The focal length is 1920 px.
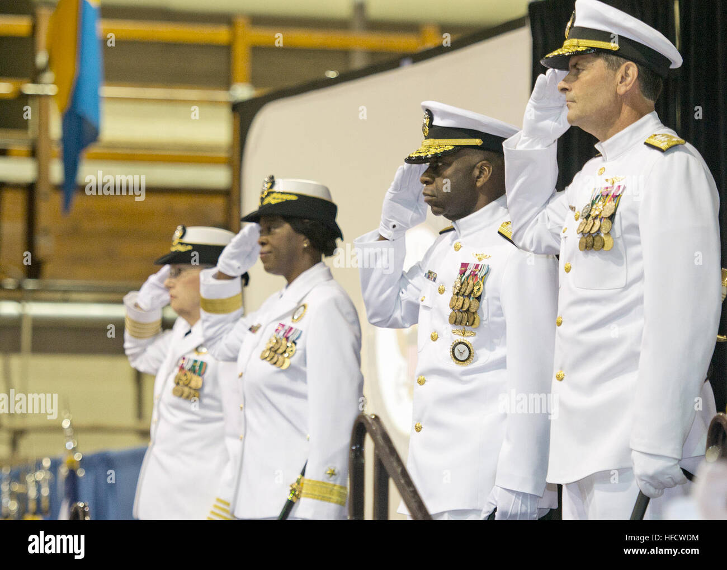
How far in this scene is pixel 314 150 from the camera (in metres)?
9.27

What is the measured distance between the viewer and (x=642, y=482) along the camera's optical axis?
11.9 ft

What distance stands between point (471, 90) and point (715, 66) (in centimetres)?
233

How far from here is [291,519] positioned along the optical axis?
533 cm

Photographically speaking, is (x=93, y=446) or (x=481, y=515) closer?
(x=481, y=515)

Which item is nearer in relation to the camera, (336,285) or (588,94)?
(588,94)

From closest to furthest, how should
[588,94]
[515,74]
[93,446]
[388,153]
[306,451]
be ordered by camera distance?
1. [588,94]
2. [306,451]
3. [515,74]
4. [388,153]
5. [93,446]

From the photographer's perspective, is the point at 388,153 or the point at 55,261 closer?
the point at 388,153

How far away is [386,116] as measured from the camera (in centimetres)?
840

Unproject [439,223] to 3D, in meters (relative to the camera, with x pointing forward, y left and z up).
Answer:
(7.85, -0.31, 0.25)

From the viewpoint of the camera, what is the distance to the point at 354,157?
8.79 m

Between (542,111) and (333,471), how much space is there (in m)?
1.41

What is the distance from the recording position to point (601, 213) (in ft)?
13.3

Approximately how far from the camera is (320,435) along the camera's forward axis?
5.36 meters

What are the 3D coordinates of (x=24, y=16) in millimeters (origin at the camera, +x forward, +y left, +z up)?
(15422, 2713, 2149)

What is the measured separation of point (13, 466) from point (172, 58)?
6.06 metres

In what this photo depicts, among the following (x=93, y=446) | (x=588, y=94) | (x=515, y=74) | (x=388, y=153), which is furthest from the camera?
(x=93, y=446)

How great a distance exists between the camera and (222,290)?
23.1 ft

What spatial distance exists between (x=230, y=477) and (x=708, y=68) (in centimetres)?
202

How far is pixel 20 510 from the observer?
8594 millimetres

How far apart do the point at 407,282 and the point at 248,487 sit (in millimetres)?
794

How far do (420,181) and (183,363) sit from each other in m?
2.56

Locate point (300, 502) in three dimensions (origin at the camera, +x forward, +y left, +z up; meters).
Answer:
(5.28, 0.17, -0.60)
